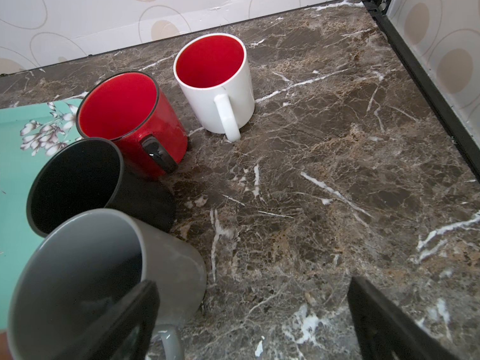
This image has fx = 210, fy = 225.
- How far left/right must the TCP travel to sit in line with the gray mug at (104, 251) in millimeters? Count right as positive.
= -117
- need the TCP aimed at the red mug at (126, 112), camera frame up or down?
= up
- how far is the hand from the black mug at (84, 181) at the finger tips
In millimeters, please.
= 203
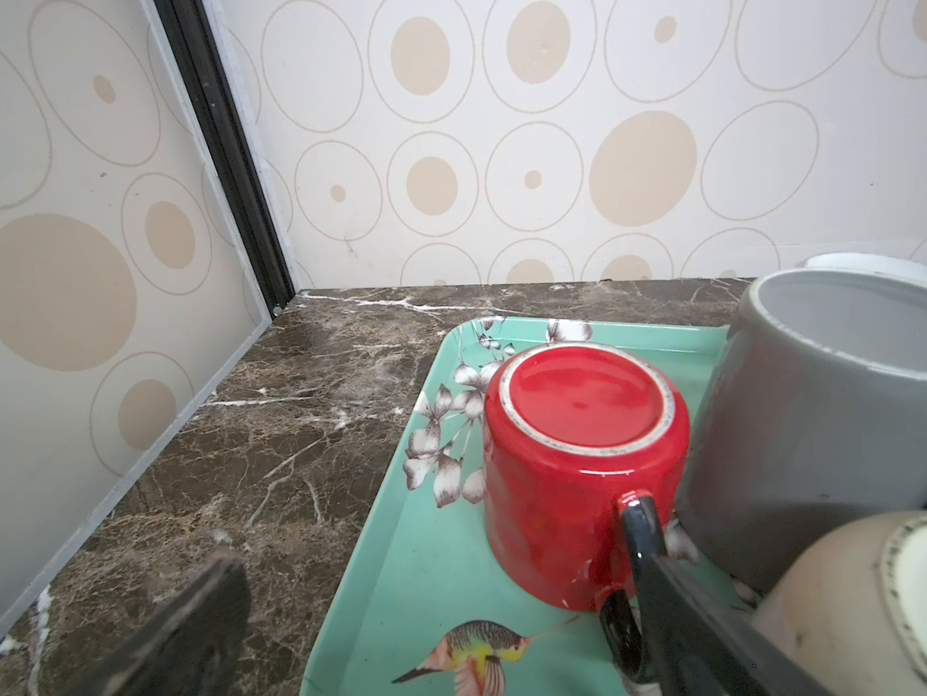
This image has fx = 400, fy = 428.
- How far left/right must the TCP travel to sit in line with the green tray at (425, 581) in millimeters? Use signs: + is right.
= -9
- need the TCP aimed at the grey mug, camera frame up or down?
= up
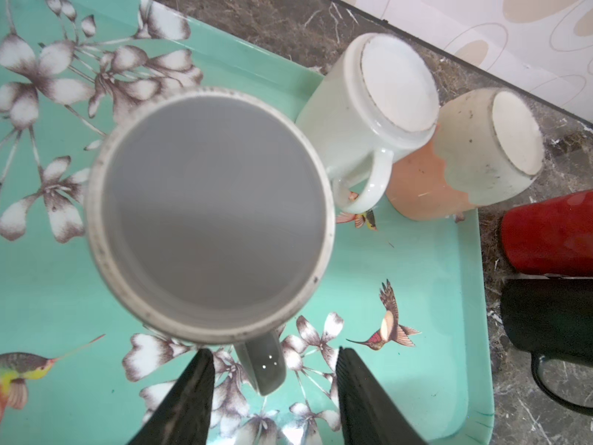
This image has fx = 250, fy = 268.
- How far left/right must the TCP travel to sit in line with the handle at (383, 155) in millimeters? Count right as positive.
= +74
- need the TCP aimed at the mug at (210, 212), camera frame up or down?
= up
